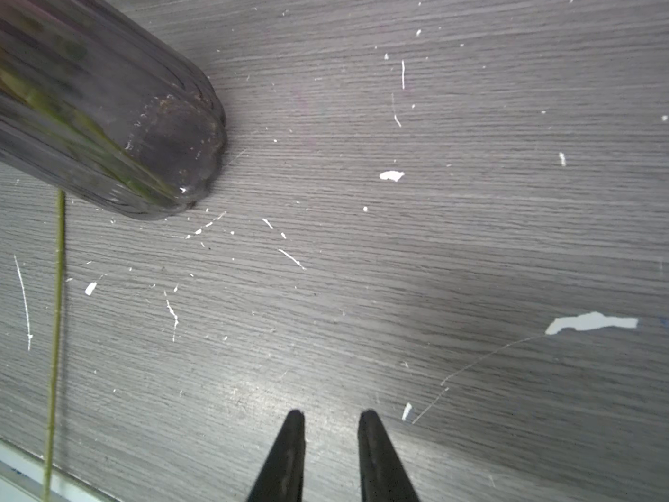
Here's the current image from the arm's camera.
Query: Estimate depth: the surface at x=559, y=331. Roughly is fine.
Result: roughly 6 inches
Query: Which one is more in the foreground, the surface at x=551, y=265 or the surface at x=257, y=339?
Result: the surface at x=551, y=265
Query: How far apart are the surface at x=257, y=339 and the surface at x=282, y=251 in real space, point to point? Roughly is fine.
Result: roughly 2 inches
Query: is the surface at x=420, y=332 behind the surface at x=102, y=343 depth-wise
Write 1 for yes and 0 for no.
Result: 0
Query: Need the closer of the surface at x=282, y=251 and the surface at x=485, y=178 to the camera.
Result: the surface at x=485, y=178
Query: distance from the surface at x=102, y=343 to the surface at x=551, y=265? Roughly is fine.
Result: roughly 11 inches
